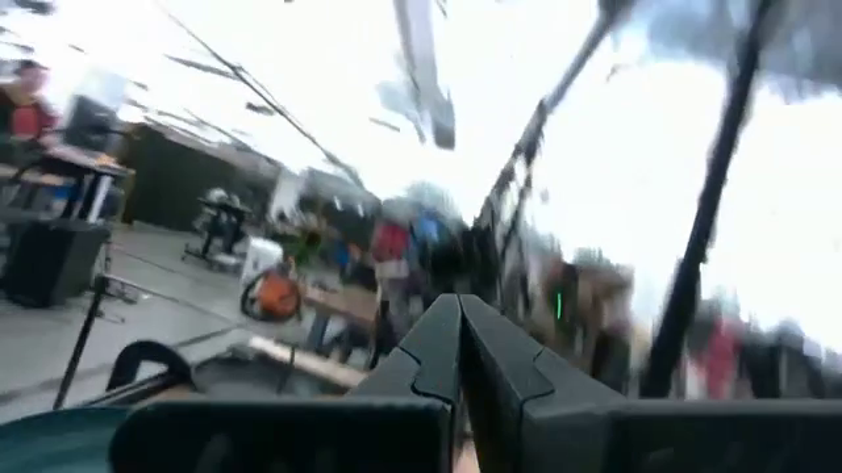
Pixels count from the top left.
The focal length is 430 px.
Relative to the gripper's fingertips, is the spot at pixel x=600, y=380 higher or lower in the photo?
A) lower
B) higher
A
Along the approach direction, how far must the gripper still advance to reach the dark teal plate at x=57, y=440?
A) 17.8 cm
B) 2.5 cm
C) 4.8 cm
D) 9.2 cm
A
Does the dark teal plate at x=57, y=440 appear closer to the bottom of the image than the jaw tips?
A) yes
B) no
A
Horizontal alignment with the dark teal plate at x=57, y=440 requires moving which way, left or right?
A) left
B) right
A
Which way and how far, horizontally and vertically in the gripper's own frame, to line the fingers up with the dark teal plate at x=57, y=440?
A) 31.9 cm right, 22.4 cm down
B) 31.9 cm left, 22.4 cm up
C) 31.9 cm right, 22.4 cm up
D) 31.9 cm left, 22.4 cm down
D
